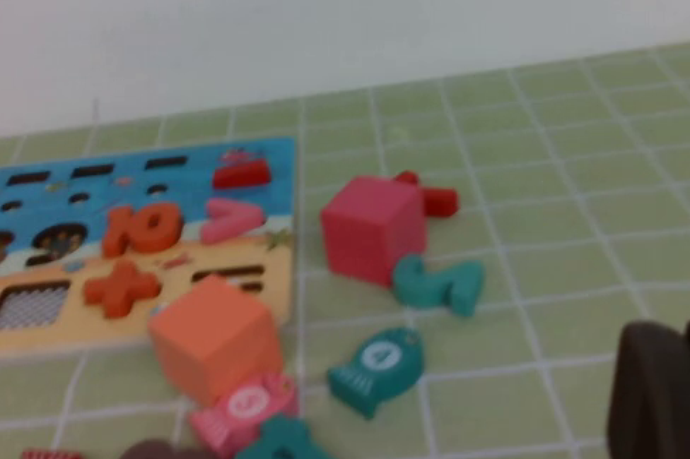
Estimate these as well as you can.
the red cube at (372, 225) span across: 5.1 cm
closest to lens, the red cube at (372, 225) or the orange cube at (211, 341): the orange cube
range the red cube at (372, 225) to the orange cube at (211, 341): 9.7 cm
